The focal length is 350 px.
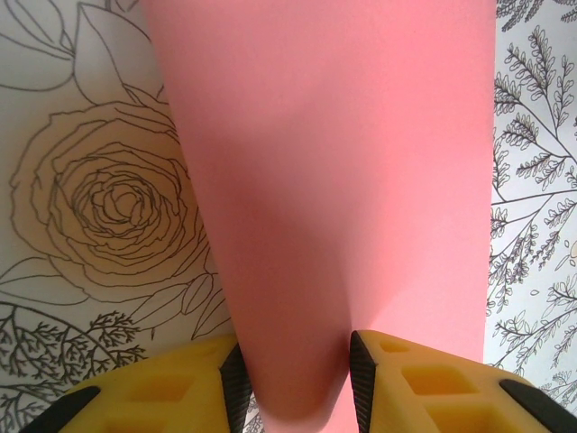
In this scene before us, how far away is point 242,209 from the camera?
0.246 ft

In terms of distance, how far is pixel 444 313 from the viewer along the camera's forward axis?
11.7cm

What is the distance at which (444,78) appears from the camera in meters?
0.092

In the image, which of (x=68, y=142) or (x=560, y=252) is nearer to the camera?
(x=68, y=142)

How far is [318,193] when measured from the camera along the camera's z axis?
8.2 centimetres

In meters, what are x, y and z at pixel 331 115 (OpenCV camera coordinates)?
(0.009, -0.023, 0.080)

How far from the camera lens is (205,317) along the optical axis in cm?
8.5

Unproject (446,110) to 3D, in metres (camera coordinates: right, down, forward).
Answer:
(0.042, -0.029, 0.095)

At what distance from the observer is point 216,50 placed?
6.6cm

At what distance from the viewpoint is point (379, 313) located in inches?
3.98

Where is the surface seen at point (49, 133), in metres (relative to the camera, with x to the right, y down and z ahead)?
(-0.043, -0.015, 0.062)

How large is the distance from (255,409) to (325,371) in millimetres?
24

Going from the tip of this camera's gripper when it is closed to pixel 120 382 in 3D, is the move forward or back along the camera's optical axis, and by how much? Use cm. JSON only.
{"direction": "back", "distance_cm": 2.9}

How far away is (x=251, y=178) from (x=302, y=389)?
5.7 cm

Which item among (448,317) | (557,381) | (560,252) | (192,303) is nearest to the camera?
(192,303)

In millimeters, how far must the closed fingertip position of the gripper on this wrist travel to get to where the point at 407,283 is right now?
37

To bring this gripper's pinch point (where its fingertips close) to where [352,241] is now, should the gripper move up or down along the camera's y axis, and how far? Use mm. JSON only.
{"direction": "up", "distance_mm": 28}

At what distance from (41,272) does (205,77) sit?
1.95 inches

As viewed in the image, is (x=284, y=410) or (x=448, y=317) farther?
(x=448, y=317)

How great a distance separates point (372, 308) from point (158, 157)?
0.225 feet

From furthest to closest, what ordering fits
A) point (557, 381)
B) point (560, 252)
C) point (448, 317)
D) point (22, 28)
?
point (557, 381) → point (560, 252) → point (448, 317) → point (22, 28)

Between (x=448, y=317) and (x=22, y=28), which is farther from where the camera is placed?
(x=448, y=317)

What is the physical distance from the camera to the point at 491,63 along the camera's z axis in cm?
9.9

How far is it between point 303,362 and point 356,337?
0.049 feet

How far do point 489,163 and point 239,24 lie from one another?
86 millimetres

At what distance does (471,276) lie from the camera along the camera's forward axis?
120mm

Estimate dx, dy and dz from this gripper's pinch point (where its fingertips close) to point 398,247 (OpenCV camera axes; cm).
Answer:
(2.8, -2.6, 0.5)
